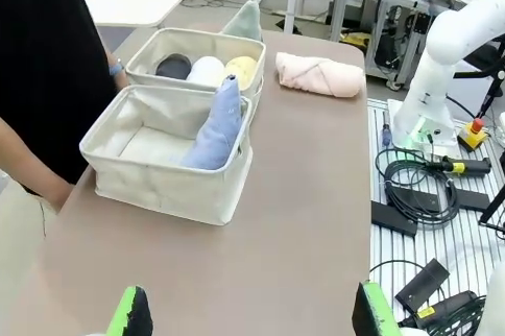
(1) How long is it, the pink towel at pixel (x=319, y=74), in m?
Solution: 0.238 metres
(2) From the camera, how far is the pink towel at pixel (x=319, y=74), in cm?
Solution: 92.9 centimetres
